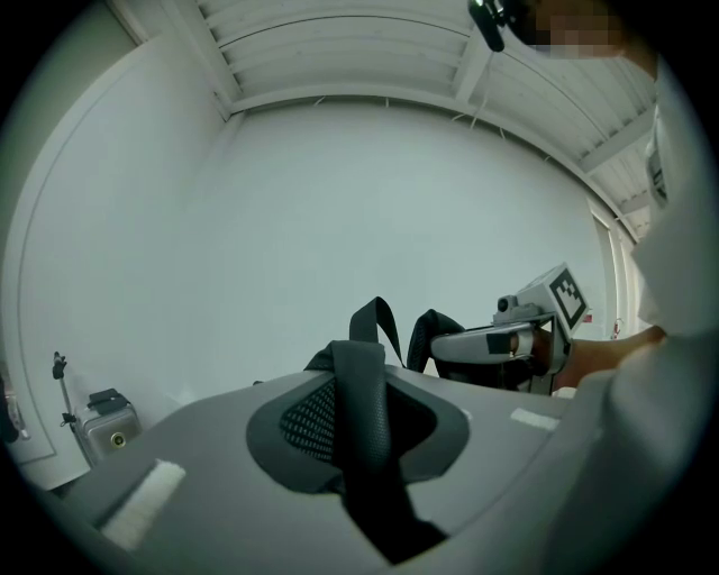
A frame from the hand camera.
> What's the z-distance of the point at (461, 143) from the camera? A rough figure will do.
about 100 centimeters
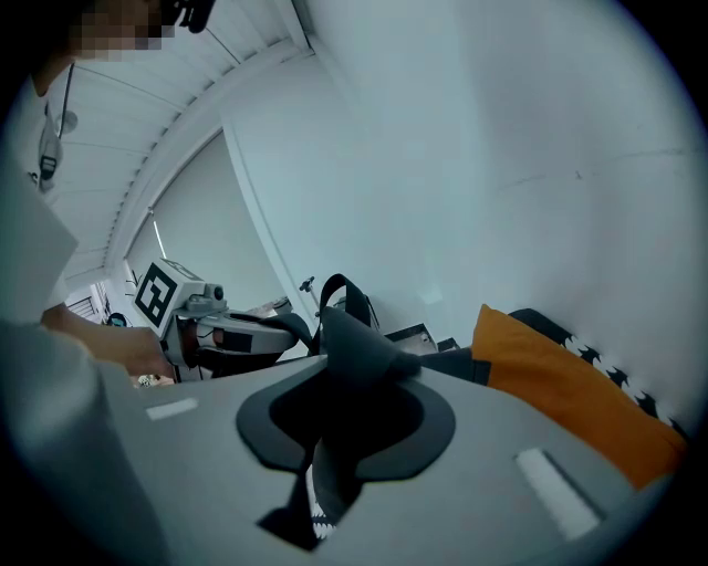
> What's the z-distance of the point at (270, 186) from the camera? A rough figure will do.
about 113 centimeters
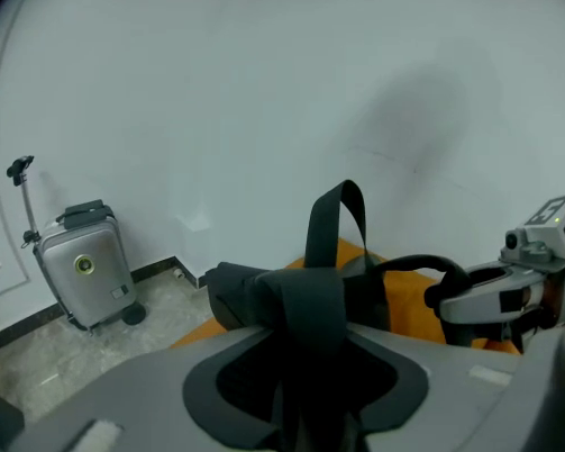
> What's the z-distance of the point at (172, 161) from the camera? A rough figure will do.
about 85 centimeters
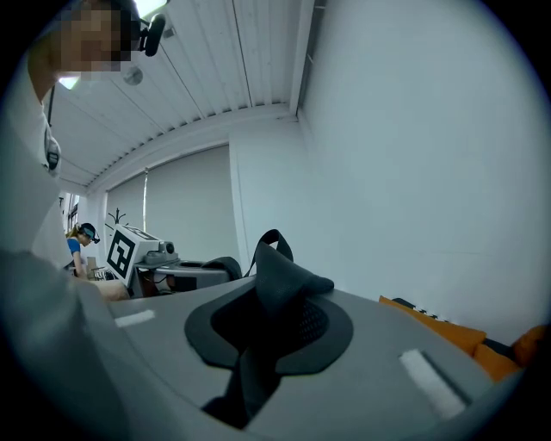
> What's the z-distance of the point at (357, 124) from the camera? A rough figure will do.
about 71 centimeters
